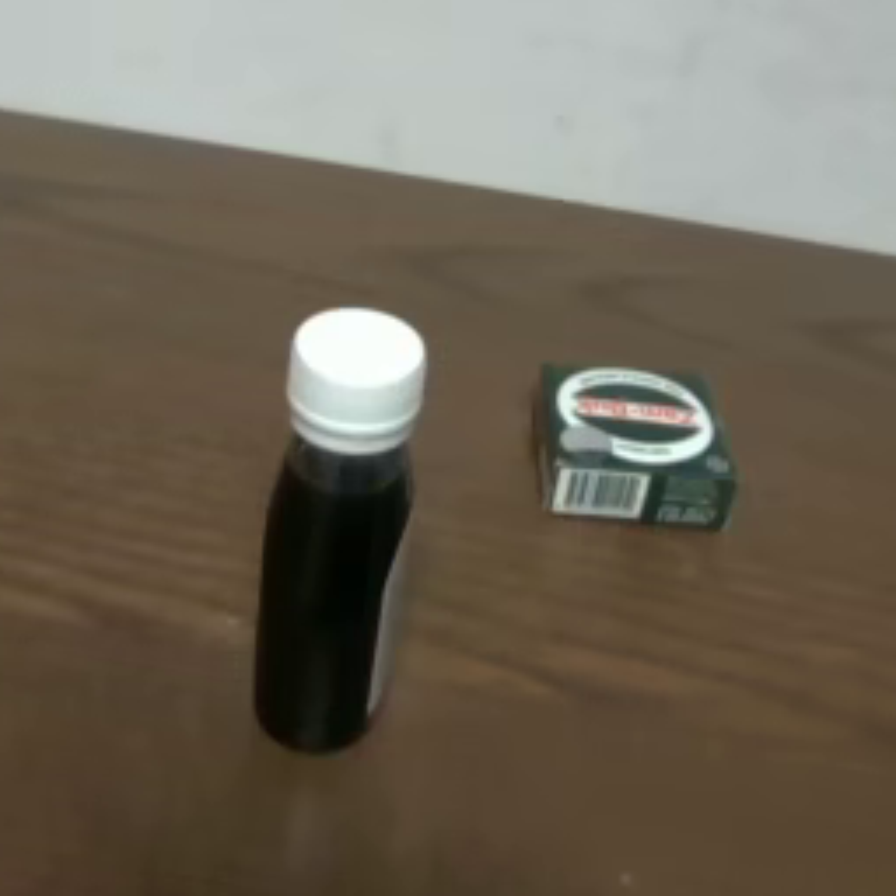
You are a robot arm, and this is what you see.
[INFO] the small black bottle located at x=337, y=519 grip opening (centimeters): 3.2
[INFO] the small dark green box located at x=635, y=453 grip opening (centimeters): 6.6
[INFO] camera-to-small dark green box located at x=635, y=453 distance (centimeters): 38.1
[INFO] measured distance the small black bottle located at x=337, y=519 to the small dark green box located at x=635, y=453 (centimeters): 15.1
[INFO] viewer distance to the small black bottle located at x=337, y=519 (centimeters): 25.8
